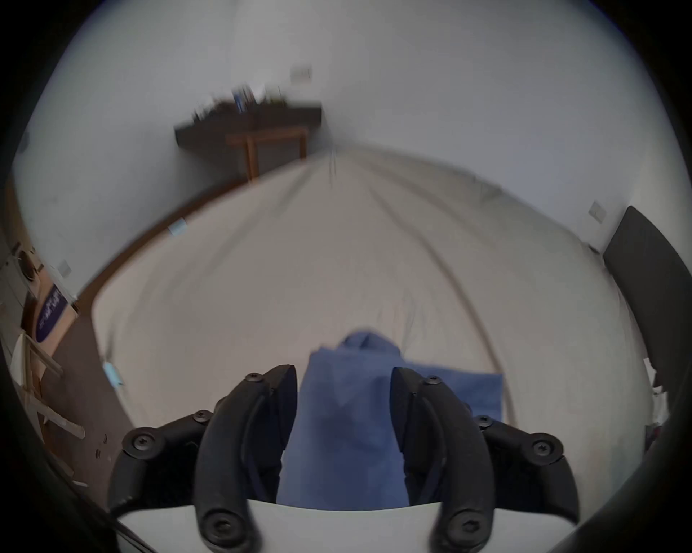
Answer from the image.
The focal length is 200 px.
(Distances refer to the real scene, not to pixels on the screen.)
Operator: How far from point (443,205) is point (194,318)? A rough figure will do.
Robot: ~72 centimetres
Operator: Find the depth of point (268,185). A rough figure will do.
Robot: ~58 centimetres
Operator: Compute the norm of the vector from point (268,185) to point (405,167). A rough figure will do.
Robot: ~67 centimetres
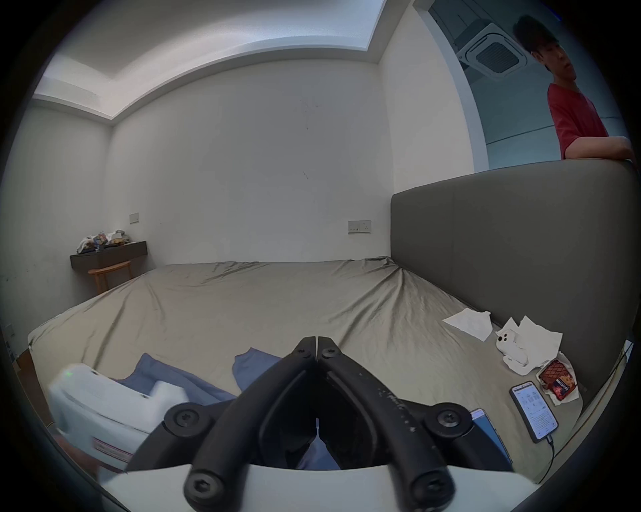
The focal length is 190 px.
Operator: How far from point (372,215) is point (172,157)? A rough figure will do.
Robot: ~184 centimetres
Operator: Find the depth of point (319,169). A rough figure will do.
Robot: ~131 centimetres
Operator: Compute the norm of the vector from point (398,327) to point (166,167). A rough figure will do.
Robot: ~206 centimetres
